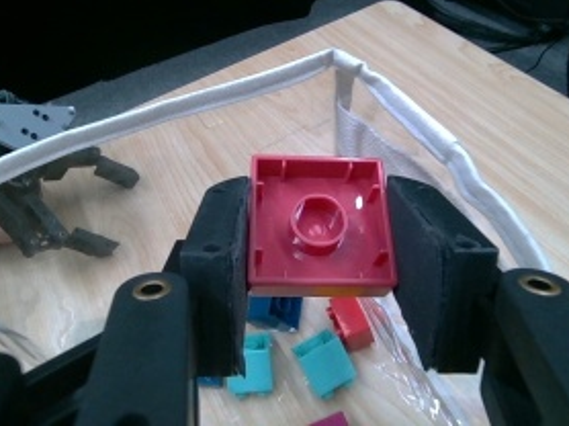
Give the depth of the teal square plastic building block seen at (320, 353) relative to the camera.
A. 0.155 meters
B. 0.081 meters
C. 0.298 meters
C

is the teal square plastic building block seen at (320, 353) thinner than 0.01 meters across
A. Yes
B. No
B

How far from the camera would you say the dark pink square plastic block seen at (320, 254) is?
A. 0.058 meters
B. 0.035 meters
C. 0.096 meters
C

